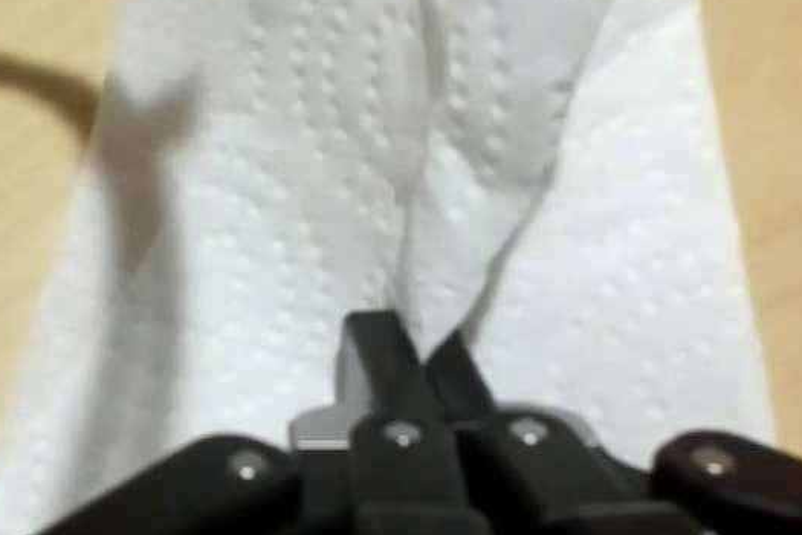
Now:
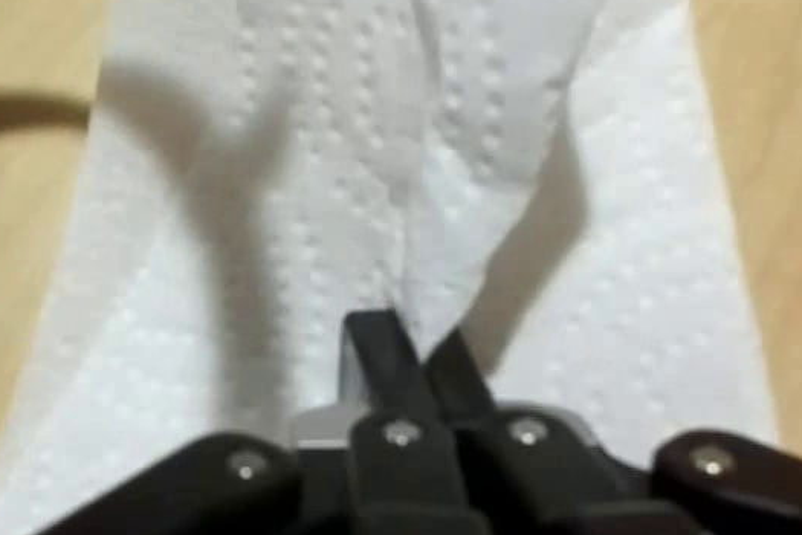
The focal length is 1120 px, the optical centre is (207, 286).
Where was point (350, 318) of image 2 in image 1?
moved
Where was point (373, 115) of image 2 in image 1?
moved
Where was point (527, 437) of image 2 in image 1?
on the gripper
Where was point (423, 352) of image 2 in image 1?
moved
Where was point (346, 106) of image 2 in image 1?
moved
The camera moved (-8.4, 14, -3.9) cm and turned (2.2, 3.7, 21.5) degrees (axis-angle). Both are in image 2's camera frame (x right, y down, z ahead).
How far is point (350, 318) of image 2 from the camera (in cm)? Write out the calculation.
Same point in image 1: it moved, so can't triangulate
Depth by eye ≈ 16.7 cm
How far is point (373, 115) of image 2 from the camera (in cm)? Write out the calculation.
Same point in image 1: it moved, so can't triangulate
Depth by eye ≈ 16.6 cm
